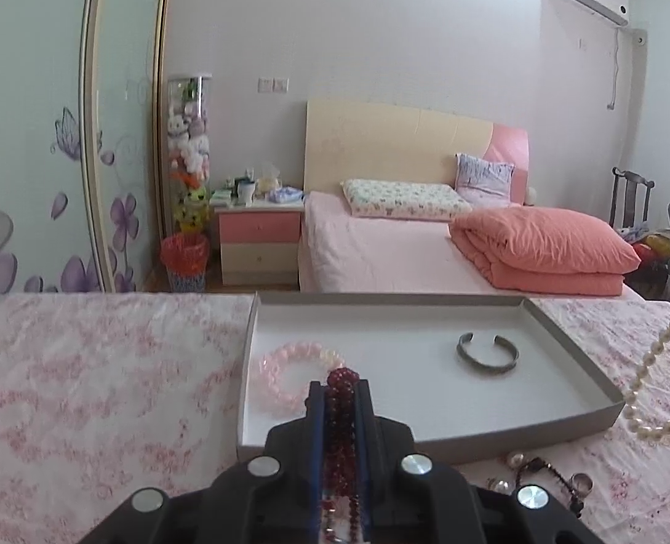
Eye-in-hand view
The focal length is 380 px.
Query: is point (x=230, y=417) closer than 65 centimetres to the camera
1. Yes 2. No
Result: 1.
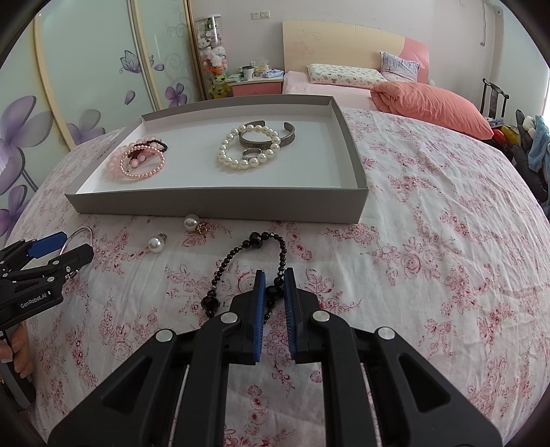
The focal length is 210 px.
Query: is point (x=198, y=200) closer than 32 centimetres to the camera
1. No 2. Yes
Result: 2.
